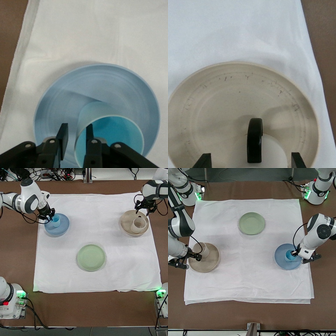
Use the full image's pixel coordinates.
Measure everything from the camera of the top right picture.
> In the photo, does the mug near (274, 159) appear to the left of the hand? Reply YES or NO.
NO.
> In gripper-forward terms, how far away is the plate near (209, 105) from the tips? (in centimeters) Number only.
9
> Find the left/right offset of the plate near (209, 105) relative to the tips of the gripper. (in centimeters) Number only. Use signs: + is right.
-7
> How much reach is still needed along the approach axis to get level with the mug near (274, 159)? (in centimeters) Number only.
3
